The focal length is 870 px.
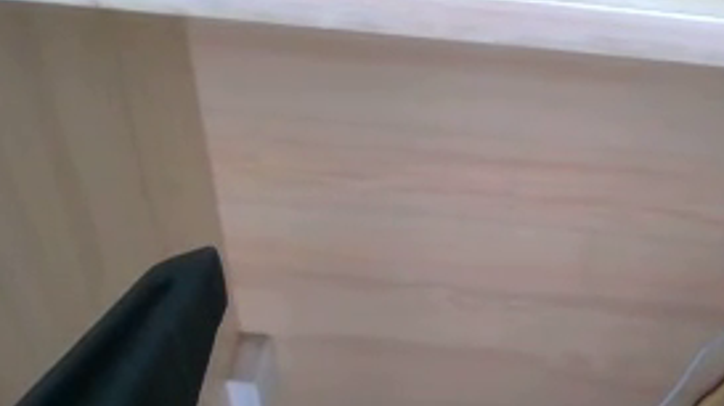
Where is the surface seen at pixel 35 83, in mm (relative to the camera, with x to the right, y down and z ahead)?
(-208, -75, 637)

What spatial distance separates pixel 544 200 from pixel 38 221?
0.536 metres

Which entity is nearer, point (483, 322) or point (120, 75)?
point (120, 75)

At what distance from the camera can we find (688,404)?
1169 millimetres

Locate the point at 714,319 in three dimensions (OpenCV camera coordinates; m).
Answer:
(0.442, 0.144, 1.060)

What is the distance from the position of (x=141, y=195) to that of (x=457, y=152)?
323 millimetres

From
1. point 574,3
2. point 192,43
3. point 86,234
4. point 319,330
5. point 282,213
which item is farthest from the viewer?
point 319,330

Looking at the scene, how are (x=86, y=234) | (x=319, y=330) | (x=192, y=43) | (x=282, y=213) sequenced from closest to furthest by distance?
(x=86, y=234)
(x=192, y=43)
(x=282, y=213)
(x=319, y=330)

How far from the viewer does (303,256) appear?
3.576ft

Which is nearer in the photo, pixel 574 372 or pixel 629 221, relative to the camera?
pixel 629 221

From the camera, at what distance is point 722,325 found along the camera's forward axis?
1065 millimetres

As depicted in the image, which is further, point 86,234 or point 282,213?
point 282,213

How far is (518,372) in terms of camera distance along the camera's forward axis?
3.867ft

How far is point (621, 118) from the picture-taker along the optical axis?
2.942 ft

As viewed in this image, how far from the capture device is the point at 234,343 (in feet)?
3.845

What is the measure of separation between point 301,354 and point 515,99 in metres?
0.495

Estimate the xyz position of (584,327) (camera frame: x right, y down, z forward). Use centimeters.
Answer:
(28.5, 15.8, 110.4)

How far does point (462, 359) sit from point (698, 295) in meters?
0.322

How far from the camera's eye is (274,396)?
1.282 metres

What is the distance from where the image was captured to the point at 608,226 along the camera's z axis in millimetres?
992

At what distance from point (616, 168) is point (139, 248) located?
1.589ft

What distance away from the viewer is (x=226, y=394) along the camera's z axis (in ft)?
3.785

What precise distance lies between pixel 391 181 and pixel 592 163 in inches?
8.69
